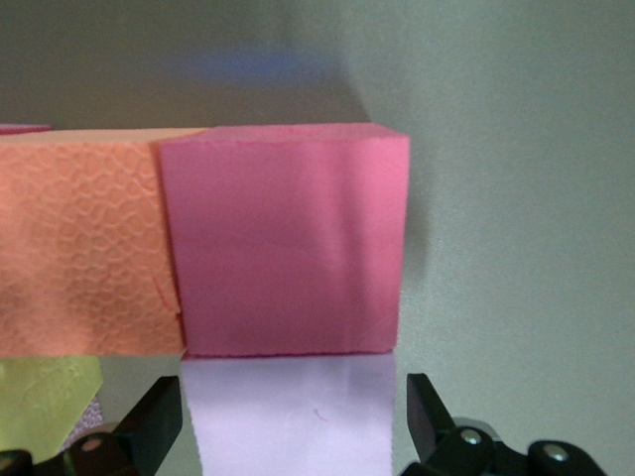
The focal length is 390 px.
[request] How far off is the pale pink cube @ column 287, row 416 from whoever took this picture? Report lengths in centimetres. Just the number.
[reply] 11.5
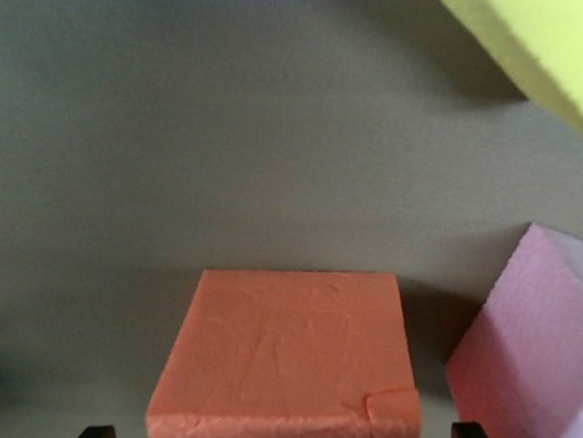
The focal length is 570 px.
[request] How far off is the point at column 50, row 321 from whoever took this picture? Report lengths in centimetres. Just the number.
[reply] 18.6
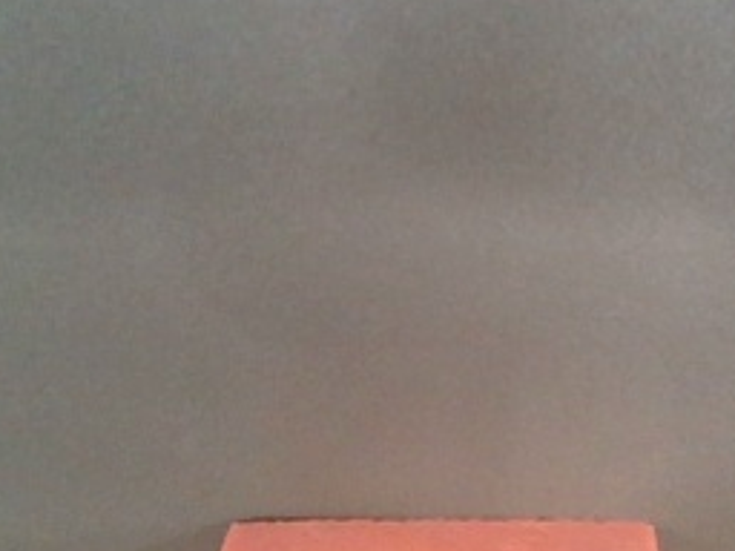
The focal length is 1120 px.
[request] How far off is the point at column 598, row 12 from whoever took this picture? Report lengths in centimetres. Just the number.
[reply] 12.7
